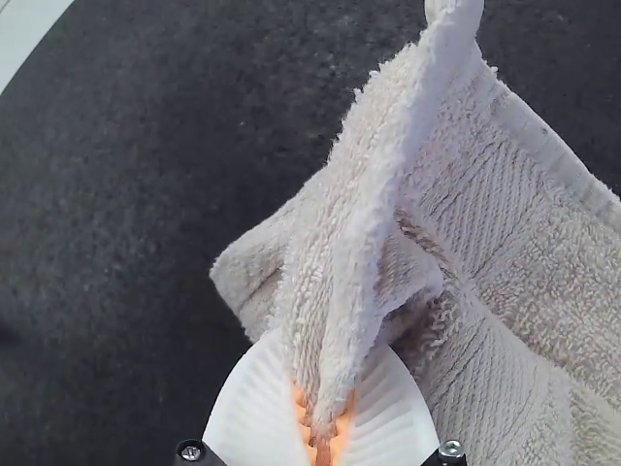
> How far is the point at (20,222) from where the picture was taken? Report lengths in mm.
281 millimeters
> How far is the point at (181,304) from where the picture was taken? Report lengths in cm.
21.0 centimeters
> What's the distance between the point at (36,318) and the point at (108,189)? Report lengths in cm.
8.2 centimeters
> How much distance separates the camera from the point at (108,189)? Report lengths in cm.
25.1 centimeters
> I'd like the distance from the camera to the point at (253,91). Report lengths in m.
0.229 meters
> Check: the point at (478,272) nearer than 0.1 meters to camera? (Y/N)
N
